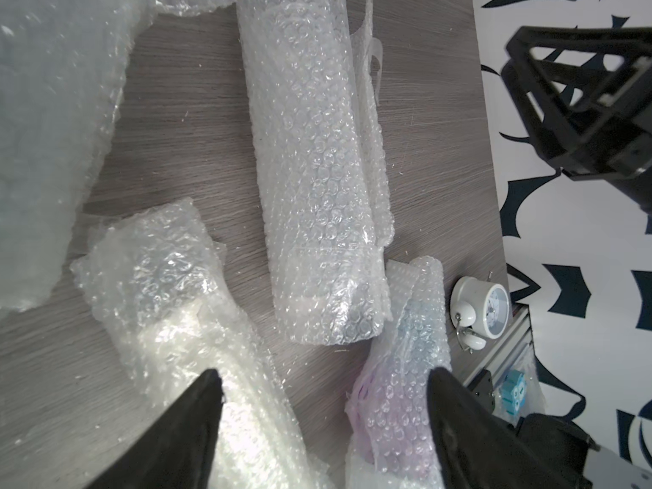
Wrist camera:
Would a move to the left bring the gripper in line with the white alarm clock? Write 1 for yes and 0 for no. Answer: 0
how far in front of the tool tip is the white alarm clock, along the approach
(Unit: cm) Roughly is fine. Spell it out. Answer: Twenty-five centimetres.
